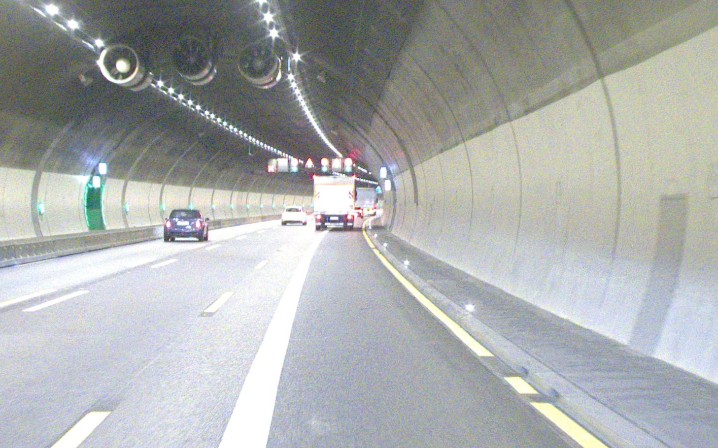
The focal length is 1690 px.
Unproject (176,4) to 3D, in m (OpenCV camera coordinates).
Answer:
(-6.15, -7.37, 56.95)

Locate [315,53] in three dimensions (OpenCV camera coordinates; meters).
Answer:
(-1.65, -6.47, 64.47)

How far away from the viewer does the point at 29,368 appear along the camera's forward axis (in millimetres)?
16025

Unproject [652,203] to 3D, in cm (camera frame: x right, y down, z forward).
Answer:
(325, -23, 1871)

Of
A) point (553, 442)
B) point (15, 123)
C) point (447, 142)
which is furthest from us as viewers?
point (15, 123)

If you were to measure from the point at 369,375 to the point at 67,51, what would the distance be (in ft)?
149

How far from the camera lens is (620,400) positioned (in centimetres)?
1302

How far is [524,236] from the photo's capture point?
30794 millimetres

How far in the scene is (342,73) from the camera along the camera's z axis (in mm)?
68326

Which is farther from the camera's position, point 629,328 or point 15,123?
point 15,123

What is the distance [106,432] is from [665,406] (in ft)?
13.5

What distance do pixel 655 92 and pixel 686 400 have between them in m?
5.77

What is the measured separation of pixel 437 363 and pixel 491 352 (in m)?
1.57

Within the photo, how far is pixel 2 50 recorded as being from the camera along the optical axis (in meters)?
52.2

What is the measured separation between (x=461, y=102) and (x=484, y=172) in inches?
69.2

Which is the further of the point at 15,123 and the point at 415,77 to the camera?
the point at 15,123

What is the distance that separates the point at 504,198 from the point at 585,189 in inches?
463

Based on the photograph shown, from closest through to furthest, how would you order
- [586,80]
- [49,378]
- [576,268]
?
1. [49,378]
2. [586,80]
3. [576,268]

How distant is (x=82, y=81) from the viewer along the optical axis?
66947 mm

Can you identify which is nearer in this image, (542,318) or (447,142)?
(542,318)

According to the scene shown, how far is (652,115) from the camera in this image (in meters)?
18.3

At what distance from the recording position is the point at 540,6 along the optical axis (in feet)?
73.9

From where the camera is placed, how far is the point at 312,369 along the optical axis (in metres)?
16.2
